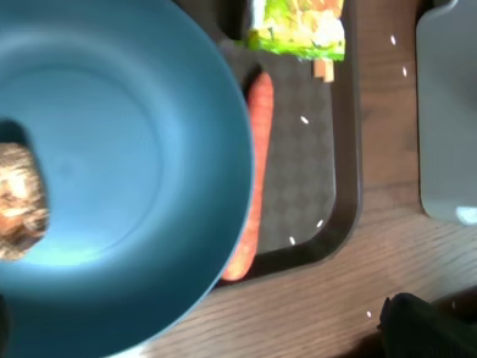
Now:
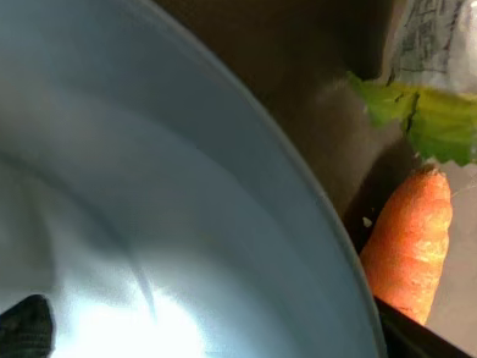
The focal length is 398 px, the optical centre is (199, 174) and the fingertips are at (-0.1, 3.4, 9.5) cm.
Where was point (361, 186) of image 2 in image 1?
[242, 82]
